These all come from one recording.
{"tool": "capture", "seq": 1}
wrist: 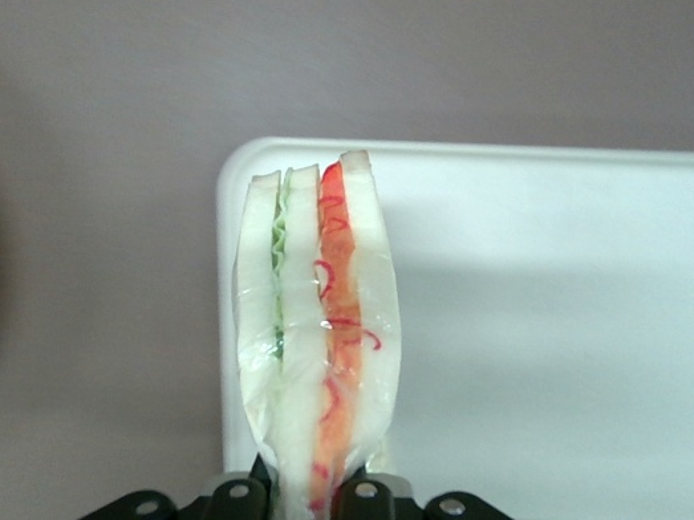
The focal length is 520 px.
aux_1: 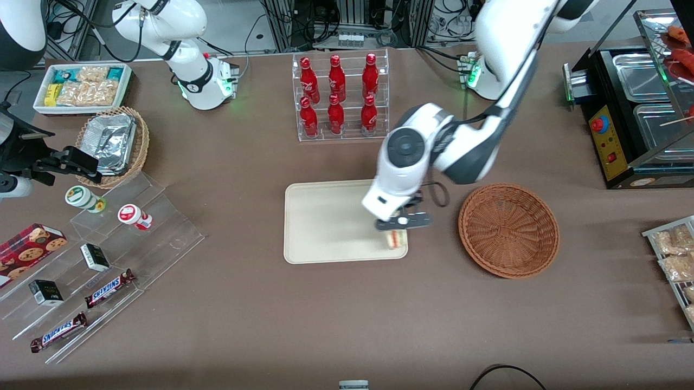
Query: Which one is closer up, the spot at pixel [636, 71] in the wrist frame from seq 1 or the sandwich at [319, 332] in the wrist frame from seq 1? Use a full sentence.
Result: It's the sandwich at [319, 332] in the wrist frame from seq 1.
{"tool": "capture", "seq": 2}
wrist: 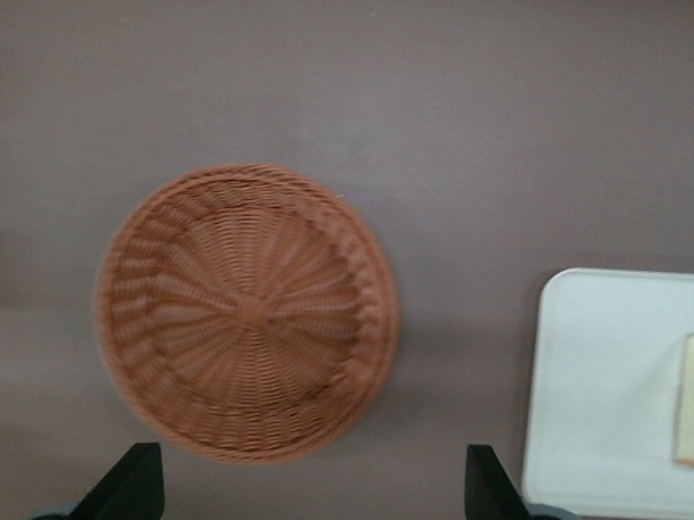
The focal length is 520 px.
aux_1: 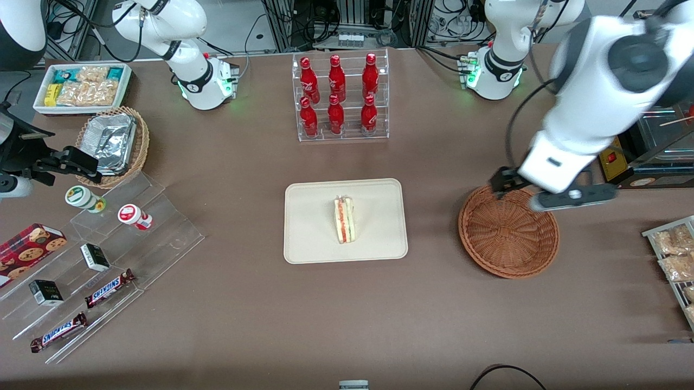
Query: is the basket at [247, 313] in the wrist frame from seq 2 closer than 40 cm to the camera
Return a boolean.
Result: False
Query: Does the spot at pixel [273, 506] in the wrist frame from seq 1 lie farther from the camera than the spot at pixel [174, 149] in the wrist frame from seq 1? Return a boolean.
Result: False
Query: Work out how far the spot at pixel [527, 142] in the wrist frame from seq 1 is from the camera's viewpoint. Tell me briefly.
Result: The depth is 30.4 cm.
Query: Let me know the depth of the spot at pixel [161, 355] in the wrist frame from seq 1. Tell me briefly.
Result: Approximately 33.3 cm.
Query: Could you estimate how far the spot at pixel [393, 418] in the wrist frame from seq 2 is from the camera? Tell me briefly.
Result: I'd say 54.5 cm.
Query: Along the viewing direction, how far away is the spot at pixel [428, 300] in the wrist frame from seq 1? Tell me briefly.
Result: It's 31.9 cm away.
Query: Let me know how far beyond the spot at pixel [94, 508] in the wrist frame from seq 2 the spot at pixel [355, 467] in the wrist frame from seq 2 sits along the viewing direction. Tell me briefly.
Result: It's 43.9 cm farther away.
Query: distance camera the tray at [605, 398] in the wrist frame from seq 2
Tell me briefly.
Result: That's 53.1 cm.
